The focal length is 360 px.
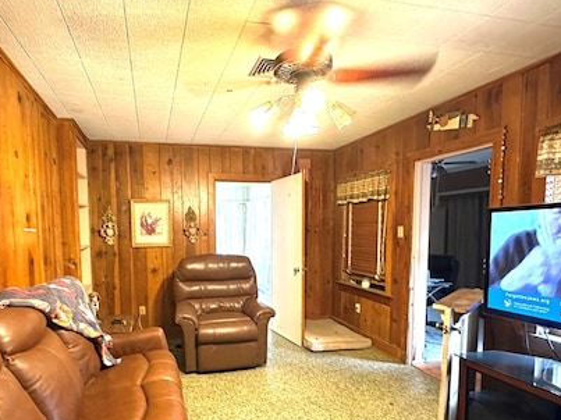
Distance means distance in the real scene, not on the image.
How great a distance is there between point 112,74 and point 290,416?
8.79 ft

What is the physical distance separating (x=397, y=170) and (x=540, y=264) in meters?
1.91

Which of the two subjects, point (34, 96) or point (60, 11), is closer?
point (60, 11)

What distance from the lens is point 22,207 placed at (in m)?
2.21

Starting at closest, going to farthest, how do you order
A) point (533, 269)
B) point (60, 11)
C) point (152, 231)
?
point (60, 11) → point (533, 269) → point (152, 231)

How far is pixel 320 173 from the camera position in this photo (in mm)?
5102

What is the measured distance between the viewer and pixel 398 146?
3924 millimetres

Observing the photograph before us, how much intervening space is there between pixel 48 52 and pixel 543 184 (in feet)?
10.5

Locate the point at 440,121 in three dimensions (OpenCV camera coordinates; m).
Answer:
(1.31, -0.70, 3.36)

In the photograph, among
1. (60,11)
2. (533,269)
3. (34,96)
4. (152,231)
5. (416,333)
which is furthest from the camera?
(152,231)

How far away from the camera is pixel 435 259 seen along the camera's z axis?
5.37 metres

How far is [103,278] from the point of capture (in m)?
4.03

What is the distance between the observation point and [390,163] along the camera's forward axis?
13.2 ft

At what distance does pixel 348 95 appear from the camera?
311 centimetres

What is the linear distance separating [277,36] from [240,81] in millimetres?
643

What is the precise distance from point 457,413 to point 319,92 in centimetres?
213

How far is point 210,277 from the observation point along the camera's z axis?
389cm

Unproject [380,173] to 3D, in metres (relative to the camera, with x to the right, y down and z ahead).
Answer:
(1.04, -0.35, 4.12)

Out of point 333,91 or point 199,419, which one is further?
point 333,91

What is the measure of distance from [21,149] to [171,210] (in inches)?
84.9

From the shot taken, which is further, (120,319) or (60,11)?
(120,319)

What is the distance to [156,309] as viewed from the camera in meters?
4.21

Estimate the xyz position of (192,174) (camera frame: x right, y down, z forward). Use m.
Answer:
(-1.13, -0.42, 4.50)
